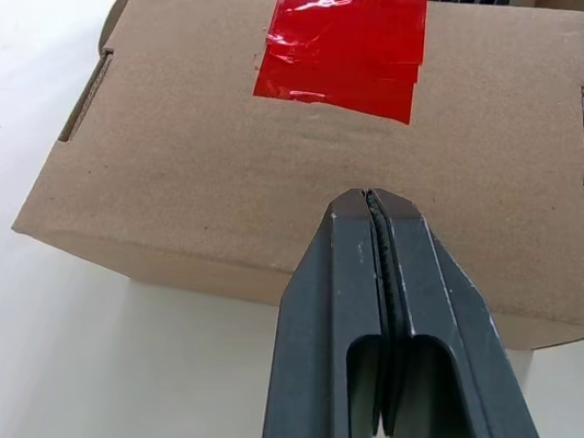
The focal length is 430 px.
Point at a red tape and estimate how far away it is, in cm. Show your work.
Pixel: (343, 46)
Edge pixels: (268, 31), (422, 59)
Size in pixels = √((422 - 268)² + (59 - 31)²) = 157 px
Real size ≈ 4.6 cm
Distance from the camera = focal length × real size / size in pixels = 430 × 4.6 / 157 = 12.6 cm
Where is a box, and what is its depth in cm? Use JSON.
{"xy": [185, 181], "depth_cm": 10.8}
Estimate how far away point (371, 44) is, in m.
0.12
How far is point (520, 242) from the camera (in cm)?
9.5
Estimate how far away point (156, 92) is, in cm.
12.2
